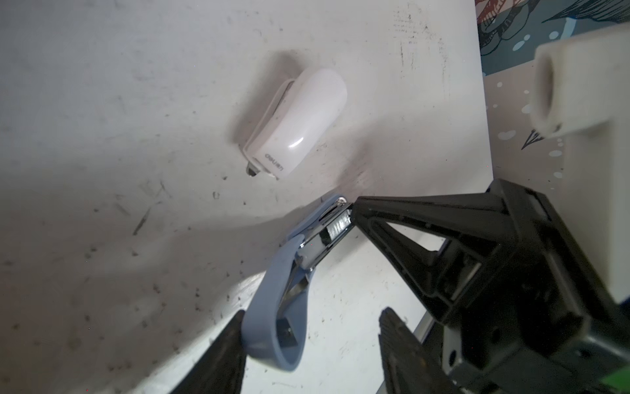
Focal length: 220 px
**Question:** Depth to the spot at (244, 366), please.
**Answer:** approximately 0.086 m

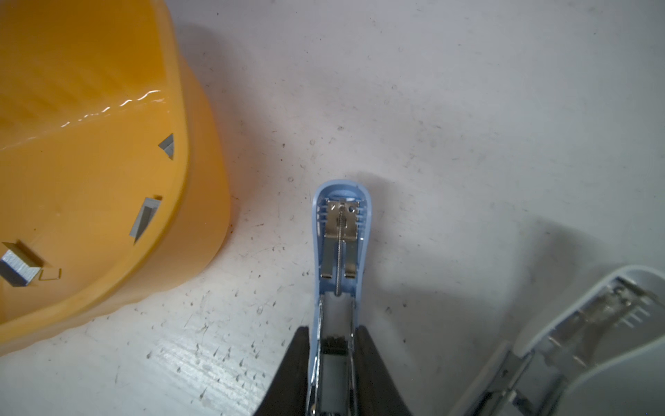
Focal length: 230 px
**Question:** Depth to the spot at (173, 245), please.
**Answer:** approximately 0.088 m

